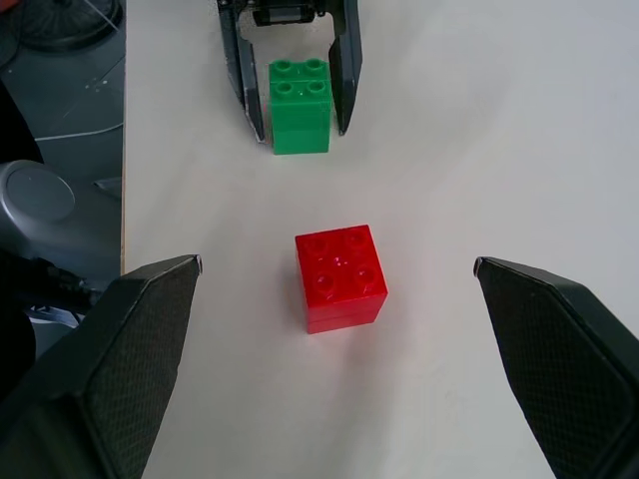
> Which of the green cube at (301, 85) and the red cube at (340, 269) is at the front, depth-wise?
the red cube
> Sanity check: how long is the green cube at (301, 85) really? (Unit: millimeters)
about 45 mm
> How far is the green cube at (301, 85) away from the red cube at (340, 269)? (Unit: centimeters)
about 10.0 cm
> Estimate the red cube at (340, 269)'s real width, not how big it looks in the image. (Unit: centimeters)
about 2.9 cm
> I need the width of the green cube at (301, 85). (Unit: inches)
about 1.1 in
